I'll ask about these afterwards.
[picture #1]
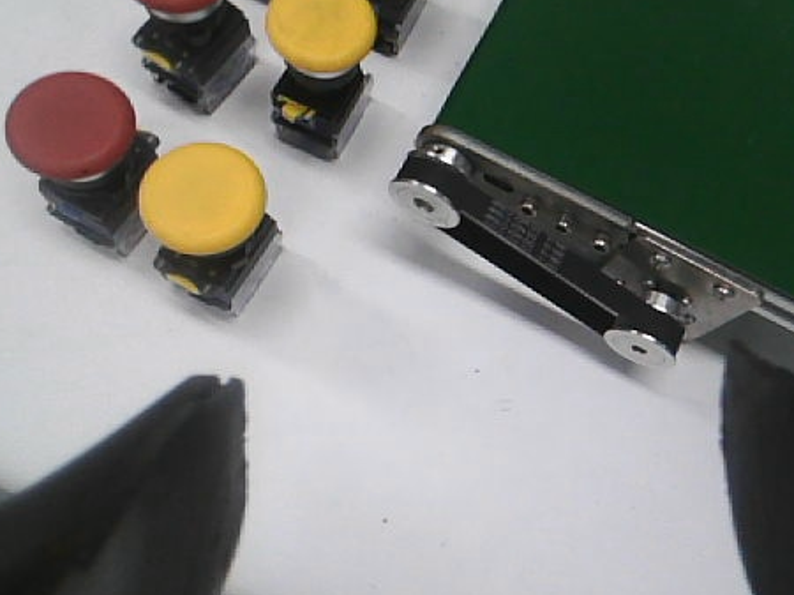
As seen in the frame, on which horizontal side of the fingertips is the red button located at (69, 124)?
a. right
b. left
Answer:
b. left
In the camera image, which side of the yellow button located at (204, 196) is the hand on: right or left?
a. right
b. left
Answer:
a. right
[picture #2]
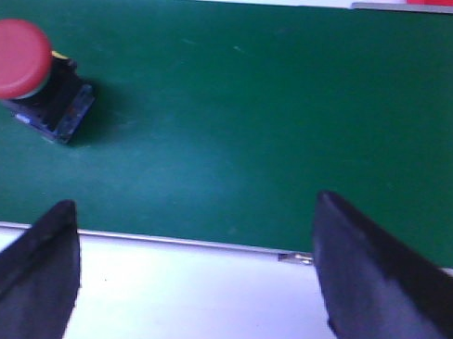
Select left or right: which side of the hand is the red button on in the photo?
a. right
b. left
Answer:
b. left
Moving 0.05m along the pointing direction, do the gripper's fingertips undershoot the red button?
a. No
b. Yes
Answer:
b. Yes
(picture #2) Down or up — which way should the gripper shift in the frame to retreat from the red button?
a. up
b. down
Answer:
b. down
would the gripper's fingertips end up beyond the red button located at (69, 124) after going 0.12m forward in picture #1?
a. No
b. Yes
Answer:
a. No
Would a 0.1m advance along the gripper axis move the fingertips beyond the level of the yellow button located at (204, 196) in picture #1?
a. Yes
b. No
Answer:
b. No
